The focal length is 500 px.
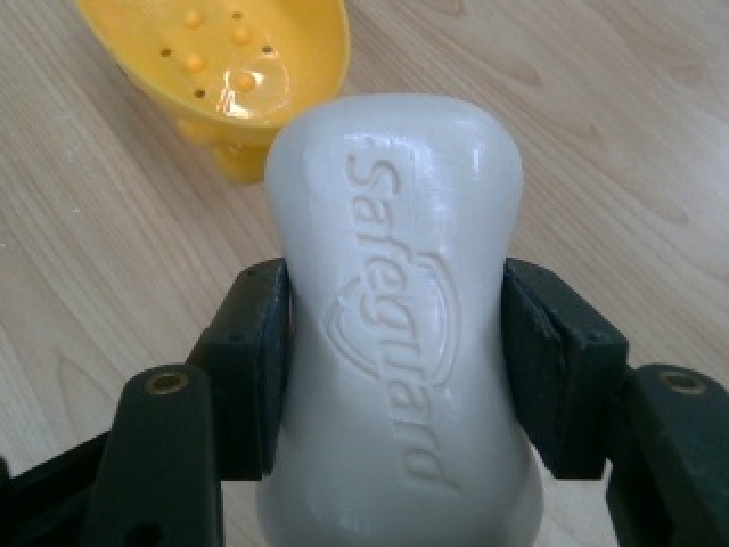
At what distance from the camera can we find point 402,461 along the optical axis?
0.079m

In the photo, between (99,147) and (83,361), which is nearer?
(83,361)

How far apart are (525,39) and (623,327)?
13.4cm

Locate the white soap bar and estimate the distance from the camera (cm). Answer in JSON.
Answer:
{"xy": [395, 308], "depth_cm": 8.2}

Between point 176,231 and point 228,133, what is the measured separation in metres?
0.057

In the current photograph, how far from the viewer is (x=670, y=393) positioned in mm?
65

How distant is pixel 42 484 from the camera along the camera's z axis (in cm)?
6.0

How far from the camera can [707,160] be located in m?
0.210

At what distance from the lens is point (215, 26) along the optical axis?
182 mm

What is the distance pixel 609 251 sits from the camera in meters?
0.195

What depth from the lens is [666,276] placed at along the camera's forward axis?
19.3 centimetres

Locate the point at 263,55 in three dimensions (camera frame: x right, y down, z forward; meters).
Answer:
(-0.037, -0.079, 0.179)

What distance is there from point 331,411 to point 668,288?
0.165m

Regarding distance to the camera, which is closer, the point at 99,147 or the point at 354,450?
the point at 354,450

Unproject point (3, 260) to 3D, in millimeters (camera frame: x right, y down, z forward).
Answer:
(-136, -5, 182)

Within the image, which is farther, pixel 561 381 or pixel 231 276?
pixel 231 276

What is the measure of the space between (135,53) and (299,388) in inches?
5.74

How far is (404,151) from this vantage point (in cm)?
8.3
